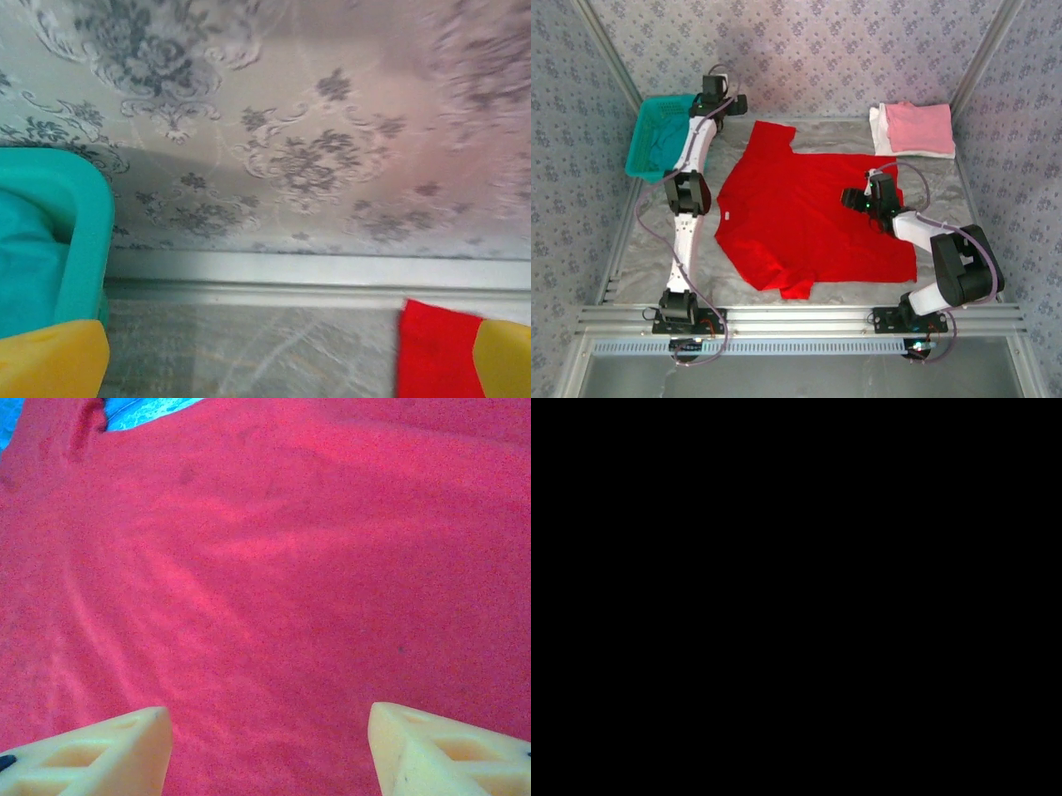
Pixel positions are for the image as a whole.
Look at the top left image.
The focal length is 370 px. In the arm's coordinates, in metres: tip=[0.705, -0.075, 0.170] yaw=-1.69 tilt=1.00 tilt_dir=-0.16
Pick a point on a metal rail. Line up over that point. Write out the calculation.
Metal rail: pixel (336, 273)
Going straight down, the gripper lands at: (275, 389)
Gap right in the image ≈ 0.040 m
Gap up in the image ≈ 0.070 m
Image right, in the arm's axes = (cos(yaw), sin(yaw)) = (cos(-1.69), sin(-1.69)) = (-0.119, -0.993)
Image up, in the arm's axes = (-sin(yaw), cos(yaw)) = (0.993, -0.119)
Move = gap right * image right + gap up * image up = 0.040 * (-0.119, -0.993) + 0.070 * (0.993, -0.119) = (0.065, -0.048) m
Target = tip + move = (0.705, -0.075) + (0.065, -0.048) = (0.770, -0.123) m
Length of the move = sqrt(0.065^2 + (-0.048)^2) = 0.081 m
Lined up before the move (within 0.02 m)? 0.081 >= 0.02, so no
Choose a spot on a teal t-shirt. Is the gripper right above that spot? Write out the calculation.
Teal t-shirt: pixel (12, 259)
Going straight down, the gripper lands at: (275, 389)
Gap right in the image ≈ -0.115 m
Gap up in the image ≈ 0.041 m
Image right, in the arm's axes = (cos(yaw), sin(yaw)) = (cos(-1.69), sin(-1.69)) = (-0.119, -0.993)
Image up, in the arm's axes = (-sin(yaw), cos(yaw)) = (0.993, -0.119)
Move = gap right * image right + gap up * image up = -0.115 * (-0.119, -0.993) + 0.041 * (0.993, -0.119) = (0.054, 0.109) m
Target = tip + move = (0.705, -0.075) + (0.054, 0.109) = (0.759, 0.034) m
Length of the move = sqrt(0.054^2 + 0.109^2) = 0.122 m
Lined up (within 0.02 m)? 0.122 >= 0.02, so no
